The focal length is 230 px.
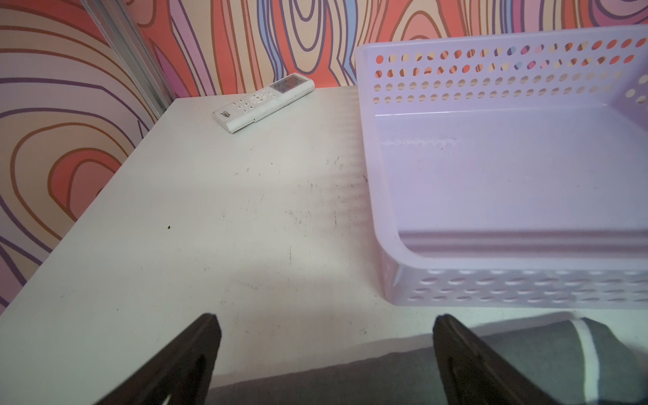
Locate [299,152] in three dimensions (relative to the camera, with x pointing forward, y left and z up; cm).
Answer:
(28.1, 3.0, 5.5)

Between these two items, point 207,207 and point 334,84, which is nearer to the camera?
point 207,207

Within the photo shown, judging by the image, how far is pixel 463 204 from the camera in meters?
0.210

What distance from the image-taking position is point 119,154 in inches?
13.53

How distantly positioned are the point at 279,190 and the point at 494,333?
0.682 ft

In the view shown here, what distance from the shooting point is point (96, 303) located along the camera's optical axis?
0.606 ft

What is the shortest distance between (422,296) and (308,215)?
118 millimetres

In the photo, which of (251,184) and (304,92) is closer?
(251,184)

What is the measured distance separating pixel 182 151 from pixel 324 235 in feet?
0.769

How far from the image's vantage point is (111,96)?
1.091ft

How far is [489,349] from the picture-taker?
7.2 centimetres

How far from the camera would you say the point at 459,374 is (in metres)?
0.081

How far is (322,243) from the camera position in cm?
20.1

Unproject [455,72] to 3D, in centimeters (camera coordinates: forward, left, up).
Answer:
(26.9, -15.6, 14.1)

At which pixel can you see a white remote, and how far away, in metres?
[263, 101], 0.331 metres

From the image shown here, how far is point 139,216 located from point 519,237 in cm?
36.1

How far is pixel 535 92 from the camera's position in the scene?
0.916ft
